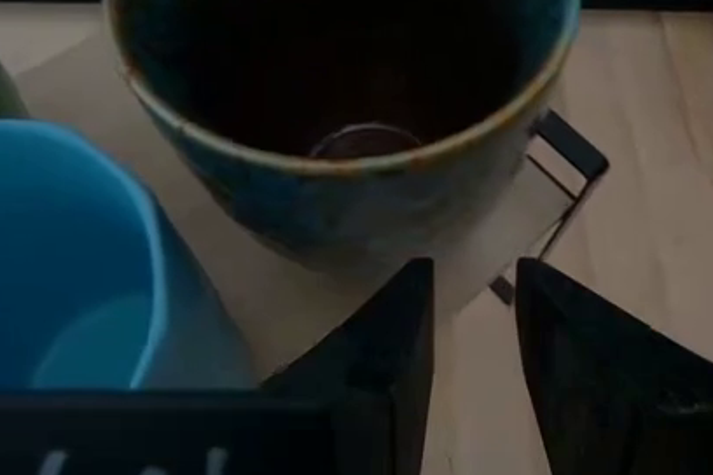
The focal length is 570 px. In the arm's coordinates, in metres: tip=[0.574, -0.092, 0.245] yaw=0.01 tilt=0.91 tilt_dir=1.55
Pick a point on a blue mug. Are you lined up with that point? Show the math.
Blue mug: at (20, 273)
Going straight down, the gripper lands at: (432, 454)
Offset right in the picture ≈ -0.122 m
Offset up in the picture ≈ 0.020 m
Picture right, in the arm's axes = (cos(yaw), sin(yaw)) = (cos(0.01), sin(0.01)) = (1.000, 0.010)
Picture up, in the arm's axes = (-sin(yaw), cos(yaw)) = (-0.010, 1.000)
Move = offset right × picture right + offset up × picture up = -0.122 × (1.000, 0.010) + 0.020 × (-0.010, 1.000) = (-0.122, 0.019) m
Goal = tip + move = (0.574, -0.092) + (-0.122, 0.019) = (0.452, -0.073) m
Length of the move = √((-0.122)² + 0.019²) = 0.123 m
Lined up (within 0.02 m)? 0.123 ≥ 0.02, so no
